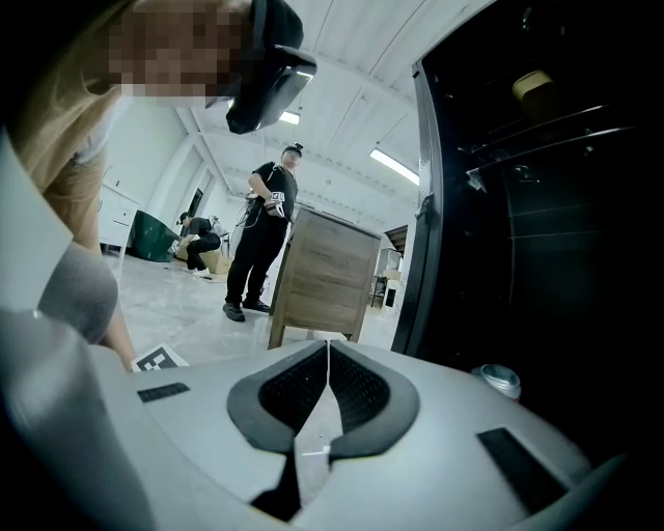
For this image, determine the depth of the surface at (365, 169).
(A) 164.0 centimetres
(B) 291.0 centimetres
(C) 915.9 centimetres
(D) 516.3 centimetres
B
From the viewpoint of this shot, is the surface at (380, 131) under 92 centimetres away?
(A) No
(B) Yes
A
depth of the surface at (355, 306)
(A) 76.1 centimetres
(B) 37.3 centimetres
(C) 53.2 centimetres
A
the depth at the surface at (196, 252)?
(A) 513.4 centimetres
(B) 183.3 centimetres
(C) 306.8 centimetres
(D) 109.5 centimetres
B
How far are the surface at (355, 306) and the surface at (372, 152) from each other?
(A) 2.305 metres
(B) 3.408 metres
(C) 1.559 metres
A
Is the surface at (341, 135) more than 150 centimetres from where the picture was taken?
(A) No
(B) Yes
B
